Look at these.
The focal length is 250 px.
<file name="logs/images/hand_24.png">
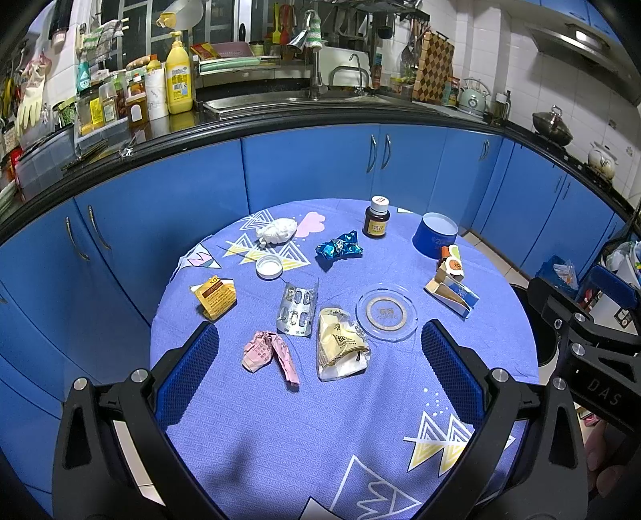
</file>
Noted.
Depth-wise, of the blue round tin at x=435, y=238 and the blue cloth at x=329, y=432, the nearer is the blue cloth.
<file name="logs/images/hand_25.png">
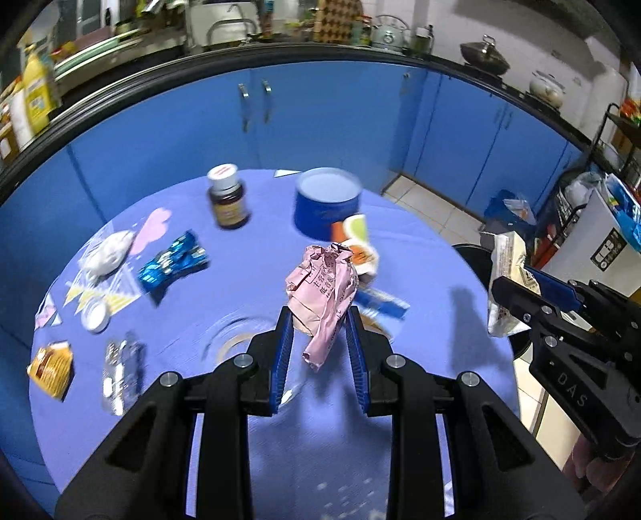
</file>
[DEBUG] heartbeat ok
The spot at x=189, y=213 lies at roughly 0.293 meters from the camera.
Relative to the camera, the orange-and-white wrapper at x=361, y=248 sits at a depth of 0.218 meters.
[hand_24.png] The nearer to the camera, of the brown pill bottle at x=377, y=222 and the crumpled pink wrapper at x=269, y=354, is the crumpled pink wrapper.
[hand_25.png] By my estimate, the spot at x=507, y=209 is 0.904 meters from the camera.
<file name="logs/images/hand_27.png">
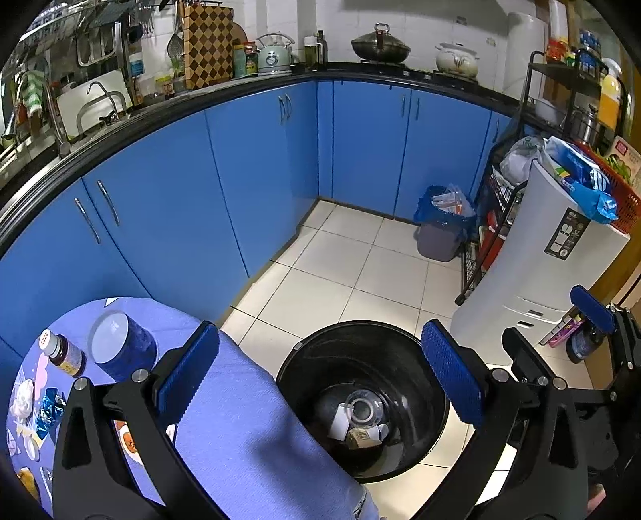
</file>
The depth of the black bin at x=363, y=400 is 0.437 meters.
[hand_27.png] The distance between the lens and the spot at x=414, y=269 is 1.094 meters.
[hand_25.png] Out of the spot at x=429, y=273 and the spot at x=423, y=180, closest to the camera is the spot at x=429, y=273.
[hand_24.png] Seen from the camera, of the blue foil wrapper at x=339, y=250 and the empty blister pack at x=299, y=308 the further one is the blue foil wrapper.
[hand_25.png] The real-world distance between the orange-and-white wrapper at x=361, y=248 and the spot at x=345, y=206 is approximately 0.050 meters.
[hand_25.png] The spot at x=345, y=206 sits 0.241 meters from the camera.
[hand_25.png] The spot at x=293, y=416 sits 0.157 meters from the camera.
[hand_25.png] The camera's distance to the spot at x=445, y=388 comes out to 0.066 meters.
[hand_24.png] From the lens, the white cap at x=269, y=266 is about 0.361 meters away.
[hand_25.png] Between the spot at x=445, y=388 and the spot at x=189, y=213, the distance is 0.329 meters.
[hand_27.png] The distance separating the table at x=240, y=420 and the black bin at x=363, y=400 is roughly 0.336 meters.
